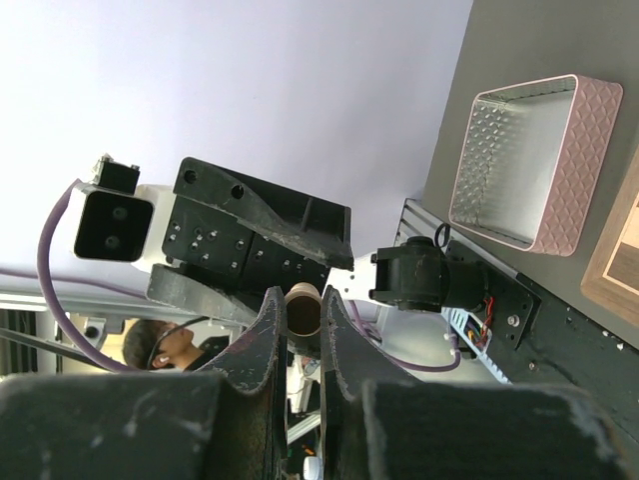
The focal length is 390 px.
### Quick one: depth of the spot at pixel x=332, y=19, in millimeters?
I'd say 652 millimeters.

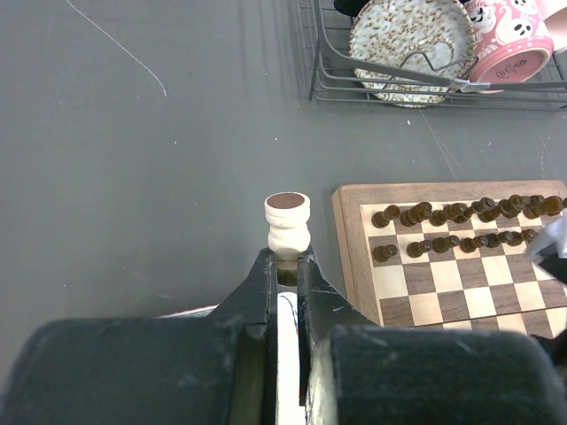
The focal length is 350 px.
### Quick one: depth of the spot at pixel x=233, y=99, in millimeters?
I'd say 380 millimeters.

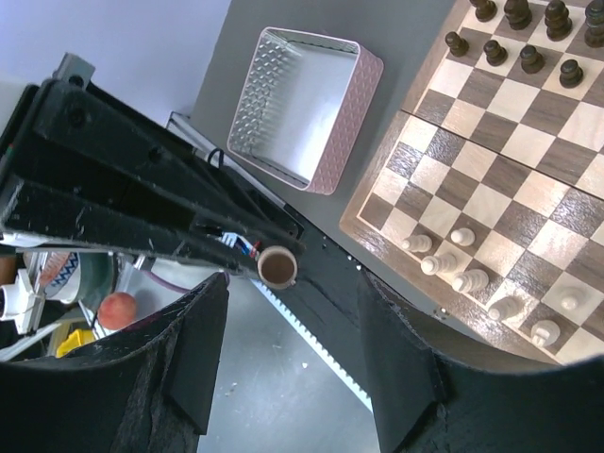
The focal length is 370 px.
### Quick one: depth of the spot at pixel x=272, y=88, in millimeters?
I'd say 532 millimeters.

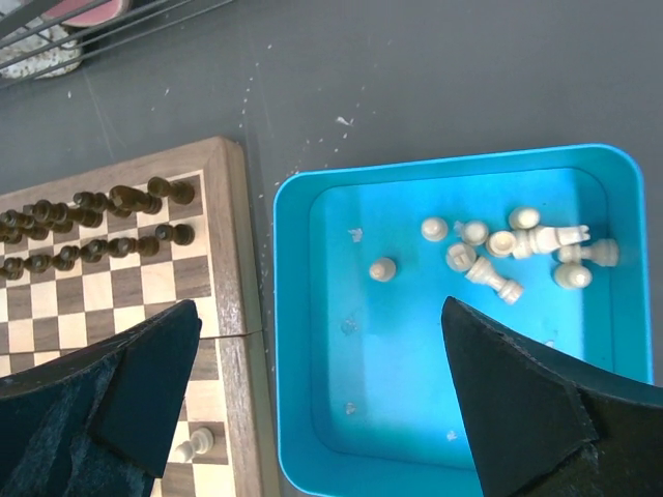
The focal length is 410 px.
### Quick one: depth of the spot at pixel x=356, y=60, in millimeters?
I'd say 284 millimeters.

